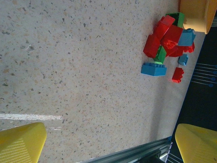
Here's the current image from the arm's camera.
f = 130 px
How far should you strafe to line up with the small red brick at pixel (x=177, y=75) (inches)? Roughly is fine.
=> 9 in right
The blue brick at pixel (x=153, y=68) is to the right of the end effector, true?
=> Yes
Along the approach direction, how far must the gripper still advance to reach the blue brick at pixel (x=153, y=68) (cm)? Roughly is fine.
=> 19 cm
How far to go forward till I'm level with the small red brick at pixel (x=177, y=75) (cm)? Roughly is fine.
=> 36 cm
